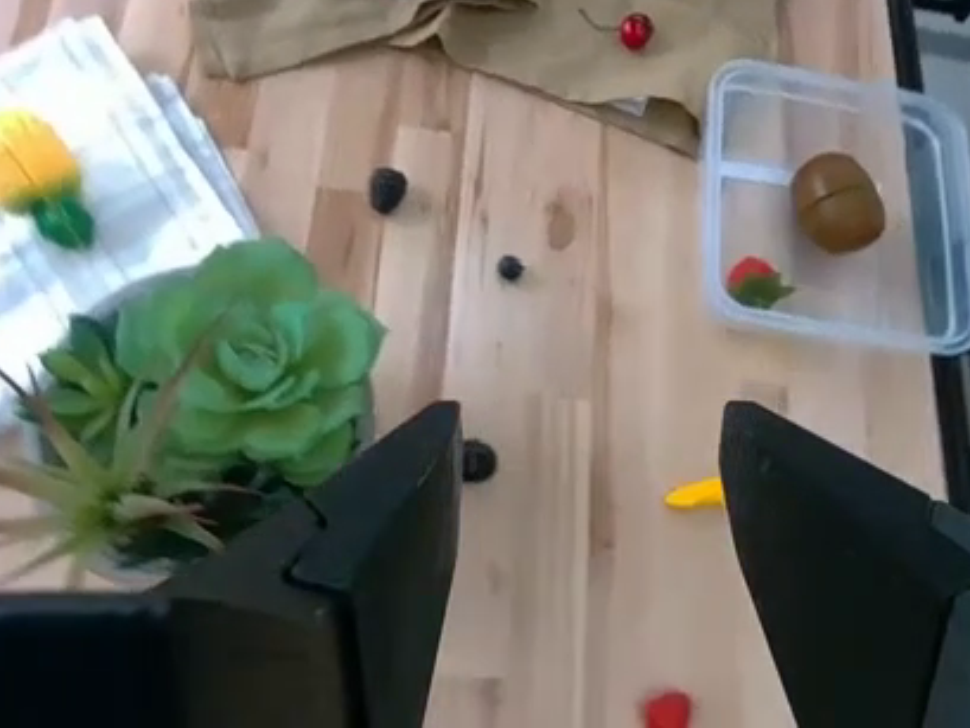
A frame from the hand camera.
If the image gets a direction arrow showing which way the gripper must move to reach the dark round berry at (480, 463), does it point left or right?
left
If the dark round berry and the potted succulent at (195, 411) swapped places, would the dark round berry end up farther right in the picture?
no
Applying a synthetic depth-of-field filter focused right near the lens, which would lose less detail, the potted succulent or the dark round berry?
the potted succulent
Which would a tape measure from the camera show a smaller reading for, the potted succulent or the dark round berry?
the potted succulent
